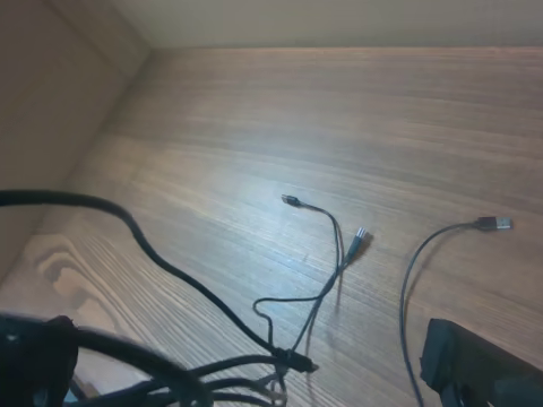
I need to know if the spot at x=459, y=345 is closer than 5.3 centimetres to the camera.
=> no
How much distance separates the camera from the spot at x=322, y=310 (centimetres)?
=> 47.5 centimetres
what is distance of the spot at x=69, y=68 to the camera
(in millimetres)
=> 872 millimetres
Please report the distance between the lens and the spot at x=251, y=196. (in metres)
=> 0.616 metres
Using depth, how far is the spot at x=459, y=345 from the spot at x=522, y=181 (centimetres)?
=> 43.3 centimetres
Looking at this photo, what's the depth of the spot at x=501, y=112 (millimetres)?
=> 481 millimetres
